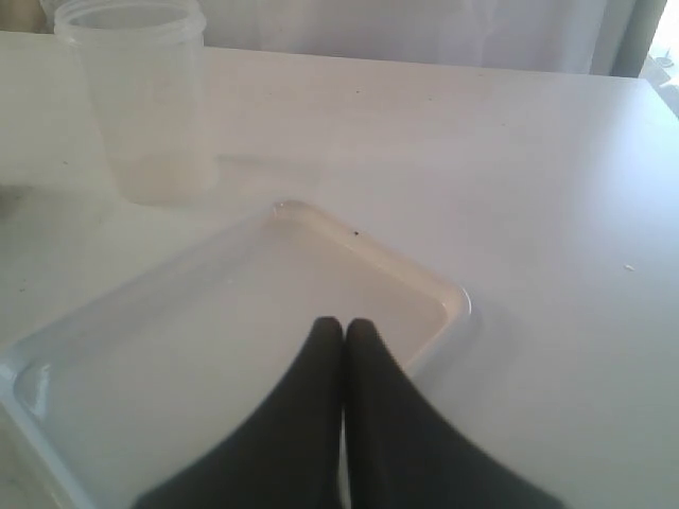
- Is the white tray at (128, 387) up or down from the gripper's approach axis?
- To aim directly at the white tray at (128, 387), the end effector must shift, in its own frame, down.
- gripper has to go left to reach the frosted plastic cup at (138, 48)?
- yes
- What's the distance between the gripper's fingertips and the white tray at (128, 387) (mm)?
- 189 millimetres from the fingertips.
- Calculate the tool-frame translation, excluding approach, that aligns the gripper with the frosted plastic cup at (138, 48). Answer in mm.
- It's 114 millimetres to the left and 67 millimetres up in the gripper's frame.
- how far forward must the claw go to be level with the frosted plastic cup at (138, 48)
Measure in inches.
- Still 8.7 inches.
